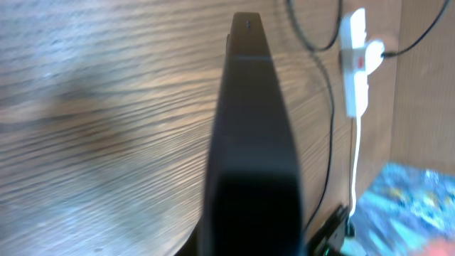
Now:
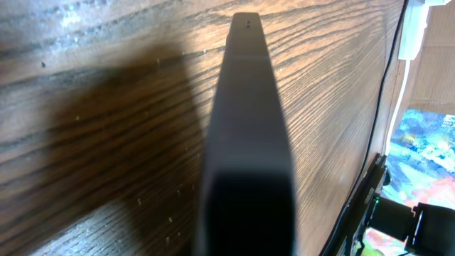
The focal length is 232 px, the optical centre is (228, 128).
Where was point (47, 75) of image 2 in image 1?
out of view
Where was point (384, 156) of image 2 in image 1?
[346, 208]
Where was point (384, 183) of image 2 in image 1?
[346, 235]
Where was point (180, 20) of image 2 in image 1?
[61, 94]
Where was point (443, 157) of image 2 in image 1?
[431, 215]
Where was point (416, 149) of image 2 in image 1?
[404, 205]
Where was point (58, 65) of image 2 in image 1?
out of view
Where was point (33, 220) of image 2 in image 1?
out of view
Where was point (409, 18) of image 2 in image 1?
[350, 82]
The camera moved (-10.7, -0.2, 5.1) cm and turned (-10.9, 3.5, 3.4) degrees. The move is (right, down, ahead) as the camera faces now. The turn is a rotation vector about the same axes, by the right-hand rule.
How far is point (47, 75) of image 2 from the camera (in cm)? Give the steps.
In image 1: out of view, so can't triangulate
Estimated depth ≈ 6.6 cm
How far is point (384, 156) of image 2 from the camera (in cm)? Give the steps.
In image 1: (346, 208)
Lens distortion: small
Without the rotation = (346, 208) rotated by (10.9, -3.5, -3.4) degrees = (327, 154)
Parallax in x = 327 - 384 = -57 px
Pixels from centre = 327 - 228 = 99 px
Depth = (focal length × move right - pixels from centre × move ahead) / parallax = (232 × (-10.7) - 99 × 5.1) / (-57) = (-2482.4 - 504.9) / (-57) = -2987.3 / (-57) = 52.4 cm
